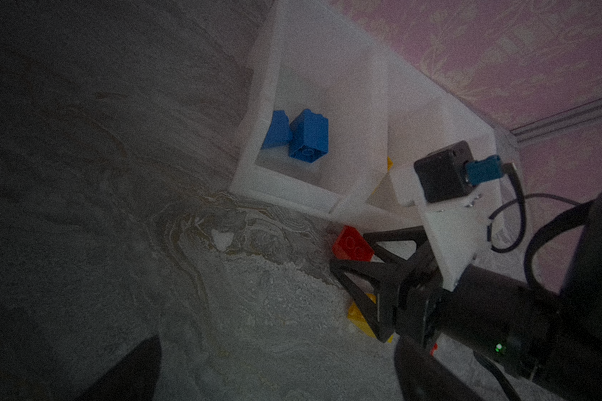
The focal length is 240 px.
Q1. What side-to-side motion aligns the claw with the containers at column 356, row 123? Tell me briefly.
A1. Best guess: 8 centimetres right.

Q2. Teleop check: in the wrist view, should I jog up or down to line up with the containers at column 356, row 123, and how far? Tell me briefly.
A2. Approximately 5 centimetres up.

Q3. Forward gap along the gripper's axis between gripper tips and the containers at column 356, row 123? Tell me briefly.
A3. 20 centimetres from the fingertips.

